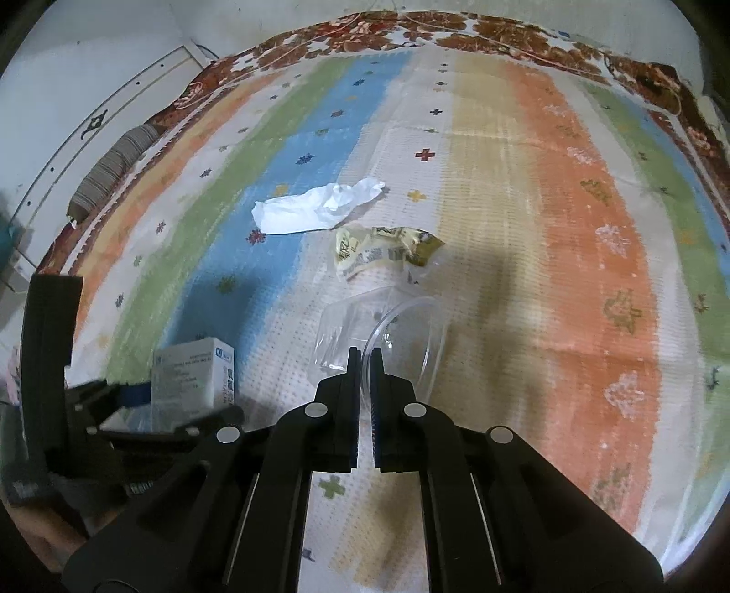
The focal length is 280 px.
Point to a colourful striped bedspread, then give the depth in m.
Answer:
(570, 227), 0.191 m

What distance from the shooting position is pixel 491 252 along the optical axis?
0.642ft

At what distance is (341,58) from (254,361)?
70.8 cm

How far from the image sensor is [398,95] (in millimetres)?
348

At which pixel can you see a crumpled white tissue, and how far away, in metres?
(315,208), 0.236 metres

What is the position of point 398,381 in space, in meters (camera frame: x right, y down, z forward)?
(0.013, 0.034, 0.097)

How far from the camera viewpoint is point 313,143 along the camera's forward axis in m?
0.320

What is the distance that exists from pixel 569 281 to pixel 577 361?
0.062 m

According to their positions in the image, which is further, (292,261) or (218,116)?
(218,116)

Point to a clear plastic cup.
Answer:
(402,346)

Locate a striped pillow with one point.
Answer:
(114, 168)

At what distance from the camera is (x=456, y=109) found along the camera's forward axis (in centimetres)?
30.4

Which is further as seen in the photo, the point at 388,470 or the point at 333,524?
the point at 333,524

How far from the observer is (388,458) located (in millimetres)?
66

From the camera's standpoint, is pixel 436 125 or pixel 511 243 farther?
pixel 436 125

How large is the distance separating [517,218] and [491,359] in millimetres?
123

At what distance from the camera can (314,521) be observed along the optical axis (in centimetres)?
12.4

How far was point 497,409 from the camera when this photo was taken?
0.144m

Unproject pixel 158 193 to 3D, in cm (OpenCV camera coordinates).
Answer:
(-35.9, -16.6, 37.6)

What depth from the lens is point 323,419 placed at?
75 mm

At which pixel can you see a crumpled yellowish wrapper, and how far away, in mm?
(383, 248), 182 mm

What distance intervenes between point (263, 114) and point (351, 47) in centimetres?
39.6
